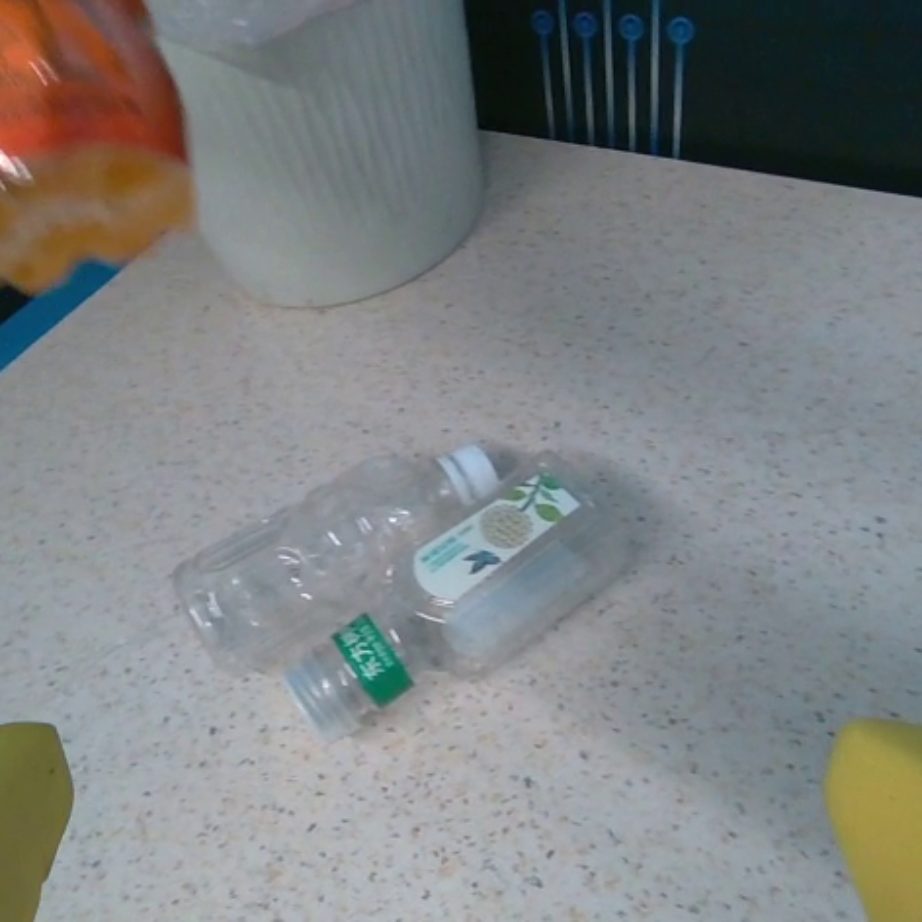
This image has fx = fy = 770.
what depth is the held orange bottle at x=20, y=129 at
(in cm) I'd say 13.5 centimeters.
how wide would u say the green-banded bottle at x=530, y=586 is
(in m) Looks like 0.064 meters.
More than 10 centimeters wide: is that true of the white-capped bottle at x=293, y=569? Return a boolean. False
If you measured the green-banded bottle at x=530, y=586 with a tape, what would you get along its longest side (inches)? Looks like 6.0 inches.
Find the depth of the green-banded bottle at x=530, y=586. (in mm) The depth is 330 millimeters.
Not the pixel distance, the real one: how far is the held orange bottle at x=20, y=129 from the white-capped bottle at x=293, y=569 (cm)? It comes to 23.3 centimeters.
